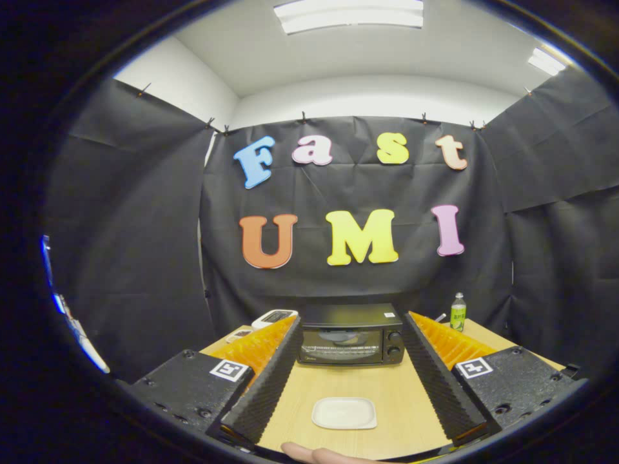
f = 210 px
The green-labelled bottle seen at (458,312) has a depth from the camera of 23 inches.
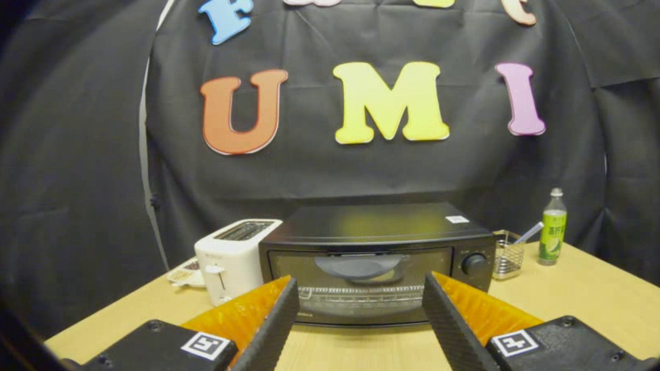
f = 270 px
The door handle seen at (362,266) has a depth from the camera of 12 inches.
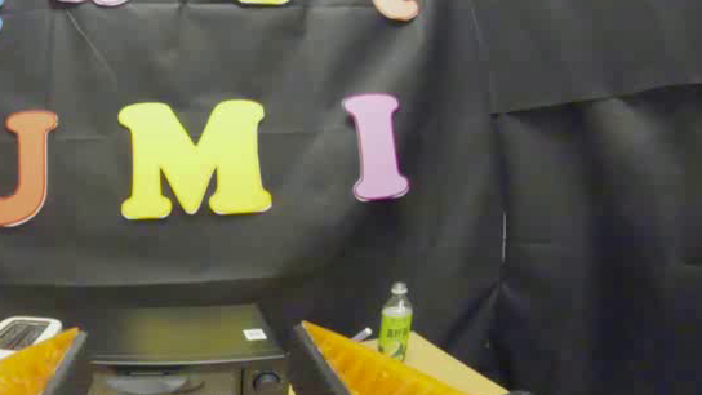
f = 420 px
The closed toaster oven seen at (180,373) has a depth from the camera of 19 inches.
